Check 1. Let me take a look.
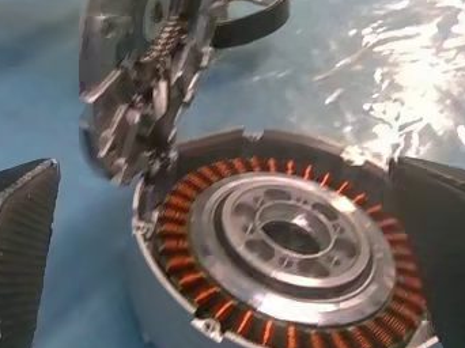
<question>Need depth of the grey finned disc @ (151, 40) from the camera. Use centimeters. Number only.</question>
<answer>14.5</answer>
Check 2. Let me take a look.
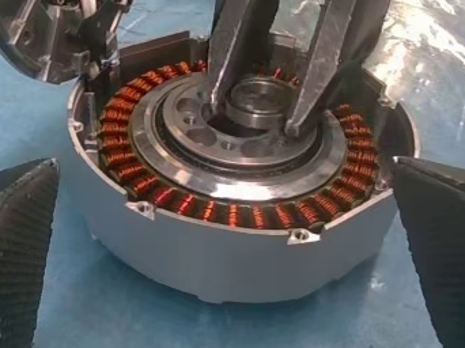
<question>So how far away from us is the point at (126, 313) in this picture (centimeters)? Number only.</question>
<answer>13.6</answer>
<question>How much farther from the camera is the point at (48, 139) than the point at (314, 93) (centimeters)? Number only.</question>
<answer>4.0</answer>
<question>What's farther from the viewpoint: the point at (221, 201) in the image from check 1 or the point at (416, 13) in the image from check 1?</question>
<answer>point at (416, 13) in the image from check 1</answer>
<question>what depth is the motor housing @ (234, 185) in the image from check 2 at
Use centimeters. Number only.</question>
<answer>13.6</answer>
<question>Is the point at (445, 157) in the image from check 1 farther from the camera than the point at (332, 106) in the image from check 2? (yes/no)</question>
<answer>yes</answer>
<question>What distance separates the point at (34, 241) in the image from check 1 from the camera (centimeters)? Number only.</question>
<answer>8.9</answer>
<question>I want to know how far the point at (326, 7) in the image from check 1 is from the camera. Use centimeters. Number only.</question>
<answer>41.7</answer>
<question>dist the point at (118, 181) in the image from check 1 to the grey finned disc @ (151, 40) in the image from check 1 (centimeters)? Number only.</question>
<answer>4.0</answer>
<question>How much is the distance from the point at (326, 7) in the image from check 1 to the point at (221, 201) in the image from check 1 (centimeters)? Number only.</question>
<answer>29.4</answer>
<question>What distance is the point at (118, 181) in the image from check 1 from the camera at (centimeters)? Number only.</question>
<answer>13.8</answer>
